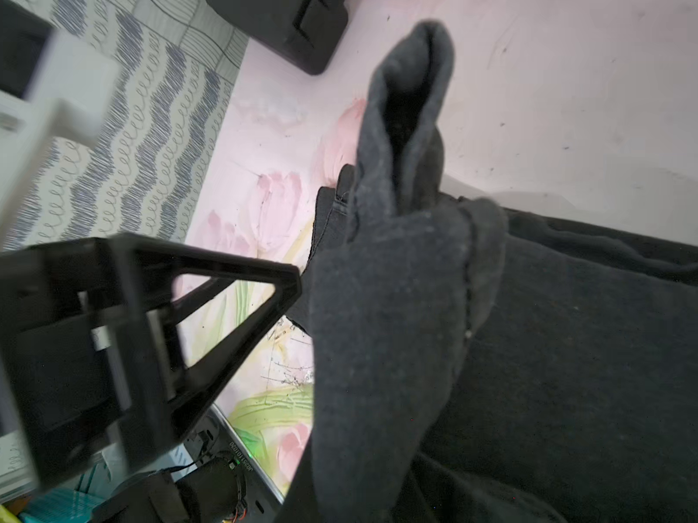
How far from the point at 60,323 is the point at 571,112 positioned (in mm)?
317

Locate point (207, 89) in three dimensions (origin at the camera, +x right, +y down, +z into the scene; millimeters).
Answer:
(-216, -245, 441)

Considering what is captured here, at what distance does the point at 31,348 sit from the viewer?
81 millimetres

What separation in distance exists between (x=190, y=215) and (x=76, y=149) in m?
0.171

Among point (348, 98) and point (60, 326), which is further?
point (348, 98)

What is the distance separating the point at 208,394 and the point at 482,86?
0.967 ft

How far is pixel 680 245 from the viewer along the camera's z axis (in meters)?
0.183

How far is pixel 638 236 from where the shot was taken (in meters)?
0.196

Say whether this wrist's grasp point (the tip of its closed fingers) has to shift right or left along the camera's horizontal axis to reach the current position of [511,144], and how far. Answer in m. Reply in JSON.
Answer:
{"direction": "right", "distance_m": 0.135}

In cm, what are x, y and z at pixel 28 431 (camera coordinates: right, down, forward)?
(-8.7, 4.3, 7.9)

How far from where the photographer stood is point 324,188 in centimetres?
33.1

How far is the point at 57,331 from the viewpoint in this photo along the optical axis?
8.5cm

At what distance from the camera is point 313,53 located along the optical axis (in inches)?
12.53

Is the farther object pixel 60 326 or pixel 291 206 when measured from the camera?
pixel 291 206

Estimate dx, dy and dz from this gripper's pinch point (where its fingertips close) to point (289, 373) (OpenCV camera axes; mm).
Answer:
(-71, 74, 253)

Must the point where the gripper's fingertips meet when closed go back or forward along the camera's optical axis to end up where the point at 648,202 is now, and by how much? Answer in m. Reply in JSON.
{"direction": "forward", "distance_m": 0.106}

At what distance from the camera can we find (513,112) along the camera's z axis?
245 mm

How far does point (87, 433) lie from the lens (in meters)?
0.090

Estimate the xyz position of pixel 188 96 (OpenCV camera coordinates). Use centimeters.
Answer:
(-23.7, -22.6, 42.7)

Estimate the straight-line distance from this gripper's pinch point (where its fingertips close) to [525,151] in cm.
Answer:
24.3

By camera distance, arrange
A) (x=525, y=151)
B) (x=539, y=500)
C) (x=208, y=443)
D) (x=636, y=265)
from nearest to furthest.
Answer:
(x=539, y=500), (x=636, y=265), (x=525, y=151), (x=208, y=443)

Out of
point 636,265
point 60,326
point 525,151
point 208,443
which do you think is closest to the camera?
point 60,326

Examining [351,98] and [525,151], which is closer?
[525,151]

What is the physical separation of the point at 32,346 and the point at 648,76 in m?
0.353

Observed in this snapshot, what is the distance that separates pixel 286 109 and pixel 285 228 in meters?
0.143

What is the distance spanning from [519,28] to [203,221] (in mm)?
441

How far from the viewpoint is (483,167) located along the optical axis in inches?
9.99
